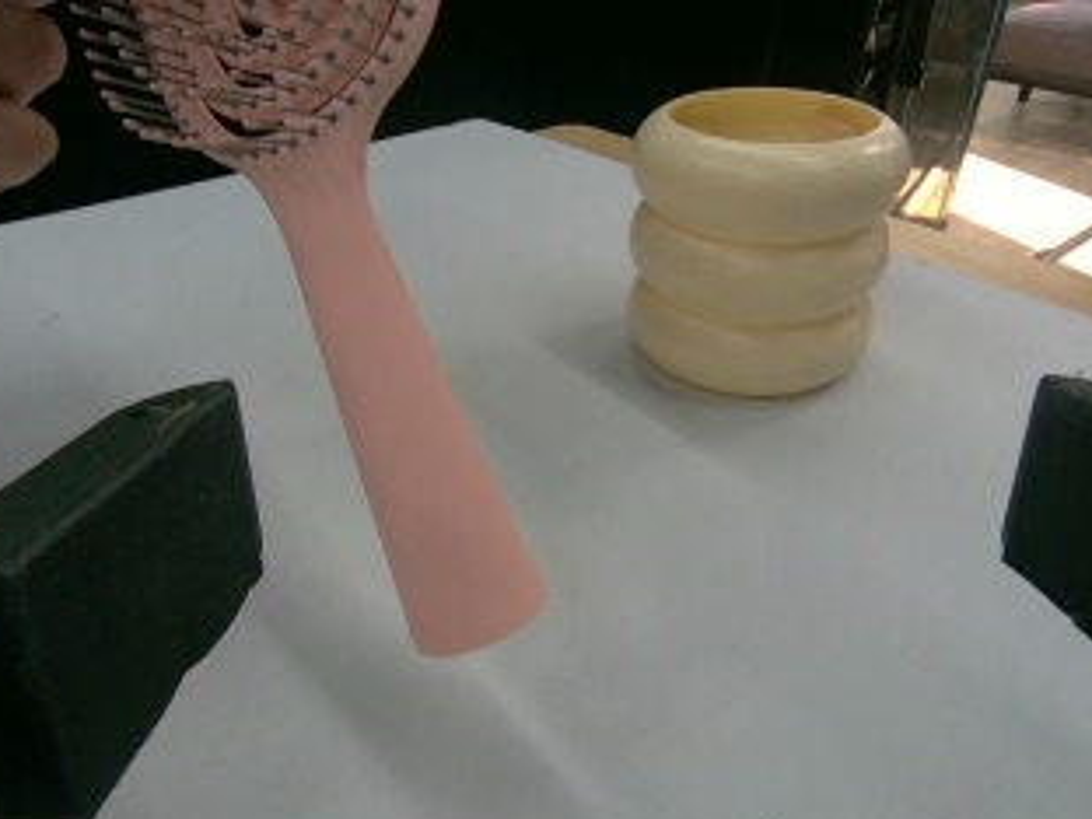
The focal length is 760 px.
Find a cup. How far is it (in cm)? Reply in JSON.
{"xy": [768, 239], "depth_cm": 26.2}
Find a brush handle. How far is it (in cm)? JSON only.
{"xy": [407, 456], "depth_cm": 16.1}
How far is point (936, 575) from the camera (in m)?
0.23
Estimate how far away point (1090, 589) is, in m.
0.08
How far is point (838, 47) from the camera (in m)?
1.38
